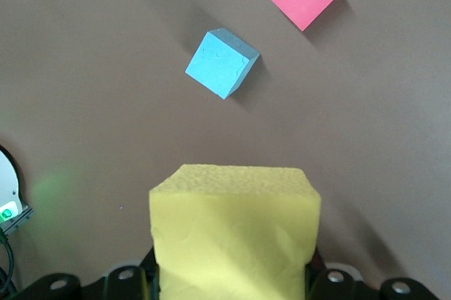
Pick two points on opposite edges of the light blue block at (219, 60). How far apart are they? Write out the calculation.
Real size ~ 6.5 cm
Edge pixels: (198, 46), (244, 77)
Size in pixels = sqrt((244 - 198)**2 + (77 - 46)**2) = 55 px
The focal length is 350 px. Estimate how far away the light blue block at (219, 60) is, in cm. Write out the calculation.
Depth = focal length * real size / size in pixels = 350 * 6.5 / 55 = 41.4 cm
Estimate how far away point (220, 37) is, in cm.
41.5
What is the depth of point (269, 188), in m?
0.134
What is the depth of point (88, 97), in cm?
53.9
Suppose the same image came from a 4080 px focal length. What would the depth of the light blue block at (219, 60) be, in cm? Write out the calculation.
Depth = focal length * real size / size in pixels = 4080 * 6.5 / 55 = 482.2 cm
